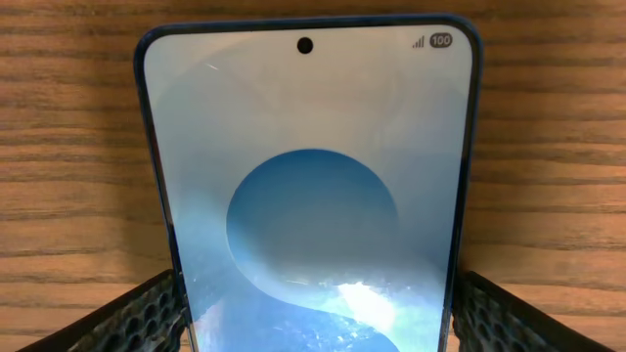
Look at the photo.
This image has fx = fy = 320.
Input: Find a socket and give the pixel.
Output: I don't see any socket in this image.
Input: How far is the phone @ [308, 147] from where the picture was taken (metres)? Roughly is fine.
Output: The phone @ [308, 147] sits about 0.07 m away.
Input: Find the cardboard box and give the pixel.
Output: I don't see the cardboard box anywhere in the frame.
